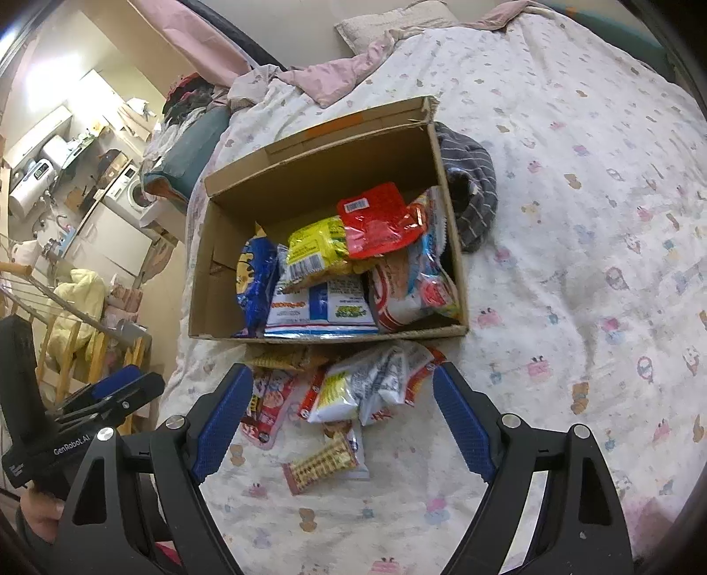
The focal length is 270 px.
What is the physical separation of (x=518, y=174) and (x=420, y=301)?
234 millimetres

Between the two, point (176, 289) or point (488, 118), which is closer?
point (488, 118)

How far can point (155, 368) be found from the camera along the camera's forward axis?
1311 mm

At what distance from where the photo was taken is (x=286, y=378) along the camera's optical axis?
0.963 ft

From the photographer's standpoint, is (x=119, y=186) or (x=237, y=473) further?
(x=119, y=186)

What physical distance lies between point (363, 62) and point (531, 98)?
1.859ft

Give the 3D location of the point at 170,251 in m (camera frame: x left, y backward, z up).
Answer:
(1.474, -1.986, 0.372)

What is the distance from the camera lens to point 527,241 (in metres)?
0.237

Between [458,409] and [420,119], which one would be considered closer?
[458,409]

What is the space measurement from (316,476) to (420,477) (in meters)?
0.092

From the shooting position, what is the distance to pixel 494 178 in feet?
0.845

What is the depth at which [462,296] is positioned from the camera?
16.5 centimetres

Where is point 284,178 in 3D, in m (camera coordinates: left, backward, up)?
(0.066, -0.285, 0.131)

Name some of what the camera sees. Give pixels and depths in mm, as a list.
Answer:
- wafer bar (320, 464): 207 mm
- cardboard box (201, 265): 297 mm
- yellow bag (318, 252): 228 mm
- silver-yellow bag (353, 385): 196 mm
- blue chip bag (254, 283): 255 mm
- grey striped cloth (470, 186): 237 mm

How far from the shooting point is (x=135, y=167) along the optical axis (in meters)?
2.060

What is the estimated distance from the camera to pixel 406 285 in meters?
0.223

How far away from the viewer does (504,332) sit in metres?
0.215

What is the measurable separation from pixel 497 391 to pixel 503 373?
1.6 cm
